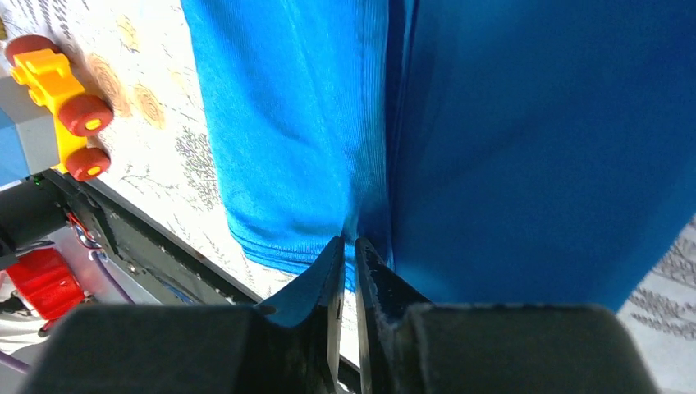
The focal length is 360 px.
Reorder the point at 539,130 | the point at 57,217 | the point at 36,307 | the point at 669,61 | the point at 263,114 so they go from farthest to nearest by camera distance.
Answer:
1. the point at 36,307
2. the point at 57,217
3. the point at 263,114
4. the point at 539,130
5. the point at 669,61

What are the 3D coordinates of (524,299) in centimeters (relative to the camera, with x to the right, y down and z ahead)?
(5.9, 3.3, 12.0)

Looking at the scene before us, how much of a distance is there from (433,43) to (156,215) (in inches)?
10.38

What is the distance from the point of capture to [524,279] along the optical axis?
0.384ft

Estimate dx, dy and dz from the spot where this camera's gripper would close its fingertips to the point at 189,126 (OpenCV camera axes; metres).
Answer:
(-0.085, -0.058, 0.038)

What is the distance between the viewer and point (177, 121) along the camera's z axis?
19.2 centimetres

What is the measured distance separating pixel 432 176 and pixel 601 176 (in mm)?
47

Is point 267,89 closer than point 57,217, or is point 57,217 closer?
point 267,89

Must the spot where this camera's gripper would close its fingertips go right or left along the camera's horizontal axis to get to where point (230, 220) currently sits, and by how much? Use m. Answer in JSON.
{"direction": "left", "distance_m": 0.066}

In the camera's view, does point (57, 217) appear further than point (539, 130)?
Yes

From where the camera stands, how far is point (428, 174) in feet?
0.390

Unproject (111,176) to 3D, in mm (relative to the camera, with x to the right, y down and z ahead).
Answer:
(-203, -21, 297)

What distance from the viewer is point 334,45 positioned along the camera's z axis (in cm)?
11.3

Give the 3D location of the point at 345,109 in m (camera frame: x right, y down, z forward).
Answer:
(-0.002, -0.032, 0.123)

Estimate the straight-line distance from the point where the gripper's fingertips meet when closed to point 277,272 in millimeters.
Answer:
79

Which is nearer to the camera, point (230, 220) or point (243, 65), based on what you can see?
point (243, 65)

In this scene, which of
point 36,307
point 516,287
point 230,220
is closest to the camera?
point 516,287

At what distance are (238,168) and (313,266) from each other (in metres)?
0.084

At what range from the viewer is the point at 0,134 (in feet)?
0.659

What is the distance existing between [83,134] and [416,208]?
225mm

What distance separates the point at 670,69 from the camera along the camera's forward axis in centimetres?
7.2

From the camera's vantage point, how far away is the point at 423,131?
0.112m

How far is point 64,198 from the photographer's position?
397 mm

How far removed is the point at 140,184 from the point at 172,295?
0.461ft

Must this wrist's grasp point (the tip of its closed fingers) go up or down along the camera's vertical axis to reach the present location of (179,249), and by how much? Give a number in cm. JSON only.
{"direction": "down", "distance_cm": 2.4}

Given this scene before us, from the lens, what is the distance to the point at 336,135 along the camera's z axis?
5.17 inches

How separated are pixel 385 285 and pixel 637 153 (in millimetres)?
67
